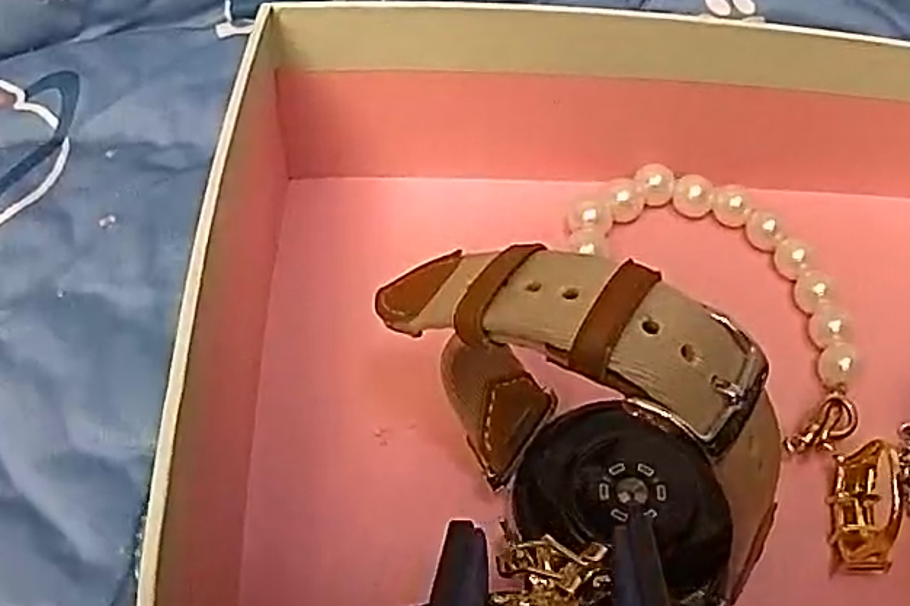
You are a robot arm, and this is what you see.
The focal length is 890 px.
Once the photo is flipped left to right, which side of the frame holds the watch at (682, 394), left or right?
1: left 2: right
1
Once the photo is flipped left to right, which side of the frame holds the watch at (682, 394), right or left?
1: left 2: right
1
